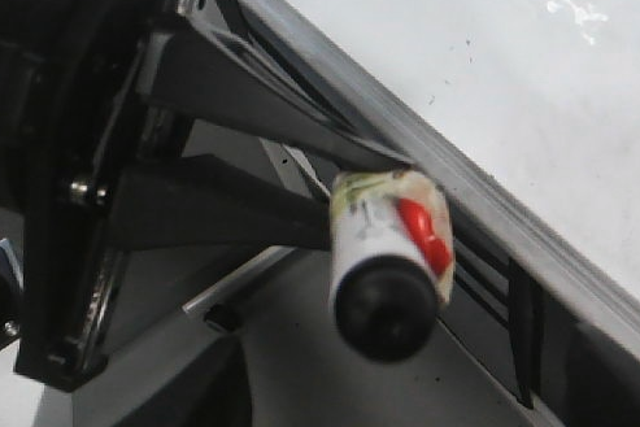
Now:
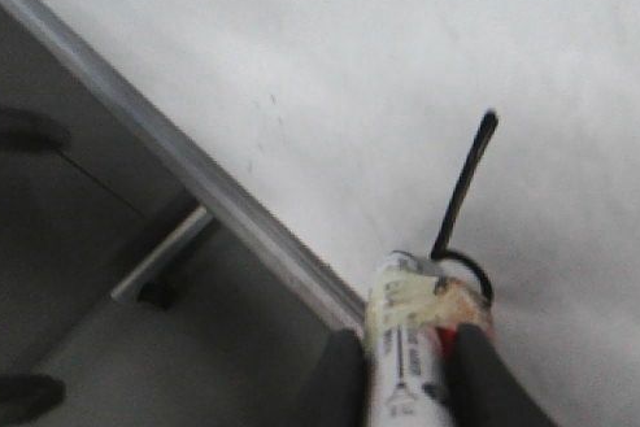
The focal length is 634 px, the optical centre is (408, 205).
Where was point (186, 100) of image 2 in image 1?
[384, 49]
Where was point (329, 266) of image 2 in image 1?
[490, 180]
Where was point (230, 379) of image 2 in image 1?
[277, 410]
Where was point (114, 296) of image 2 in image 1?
[186, 310]
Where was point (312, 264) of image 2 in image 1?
[475, 178]
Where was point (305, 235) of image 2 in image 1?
[473, 154]
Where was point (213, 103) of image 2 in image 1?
[410, 48]
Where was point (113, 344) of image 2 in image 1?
[173, 358]
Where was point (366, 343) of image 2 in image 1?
on the gripper
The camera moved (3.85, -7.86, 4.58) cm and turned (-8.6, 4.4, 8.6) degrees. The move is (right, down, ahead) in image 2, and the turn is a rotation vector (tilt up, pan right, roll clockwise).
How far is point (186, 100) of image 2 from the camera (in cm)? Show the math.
In image 1: (384, 49)
Lens distortion: small
With the camera's turn undone = (384, 49) rotated by (8.6, -4.4, -8.6) degrees = (301, -48)
Shift in y = -48 - 100 = -148 px
Pixels from centre = -48 - 205 = -253 px
Depth = (focal length * move down - pixels from centre * move ahead) / shift = (634 * (-7.86) - (-253) * 4.58) / (-148) = (-4983.24 - (-1158.74)) / (-148) = -3824.5 / (-148) = 25.8 cm
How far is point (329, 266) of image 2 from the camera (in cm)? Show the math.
In image 1: (490, 180)
Lens distortion: small
With the camera's turn undone = (490, 180) rotated by (8.6, -4.4, -8.6) degrees = (430, 76)
Shift in y = 76 - 266 = -190 px
Pixels from centre = 76 - 205 = -129 px
Depth = (focal length * move down - pixels from centre * move ahead) / shift = (634 * (-7.86) - (-129) * 4.58) / (-190) = (-4983.24 - (-590.82)) / (-190) = -4392.42 / (-190) = 23.1 cm
